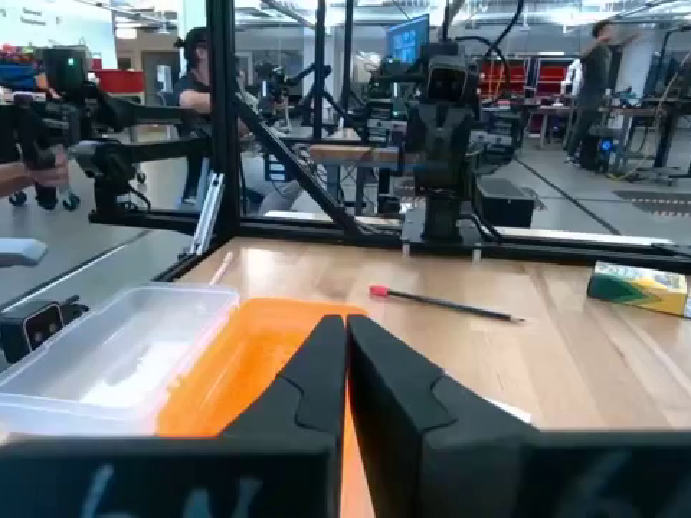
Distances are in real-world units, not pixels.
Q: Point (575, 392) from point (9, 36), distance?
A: 4573mm
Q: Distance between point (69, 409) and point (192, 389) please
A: 86mm
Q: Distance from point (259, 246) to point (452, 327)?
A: 365mm
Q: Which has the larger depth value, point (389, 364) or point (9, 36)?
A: point (9, 36)
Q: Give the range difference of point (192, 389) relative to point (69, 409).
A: 51mm
